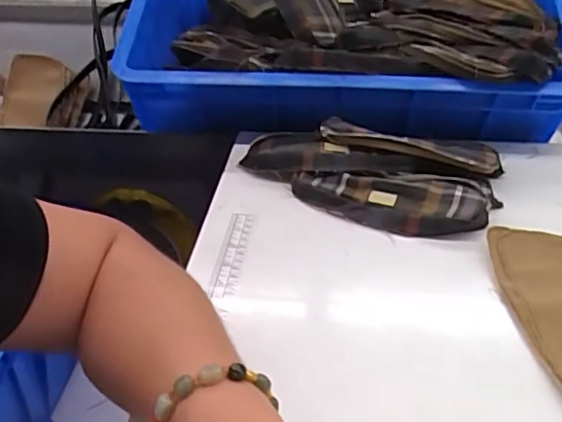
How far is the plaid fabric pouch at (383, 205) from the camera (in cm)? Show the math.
Edges: (300, 200), (502, 203)
Real size ≈ 19.1 cm
Size in the image = √((502 − 300)² + (203 − 200)²) = 202 px
Focal length ≈ 560 px
Depth = focal length × real size / size in the image = 560 × 19.1 / 202 = 53.0 cm
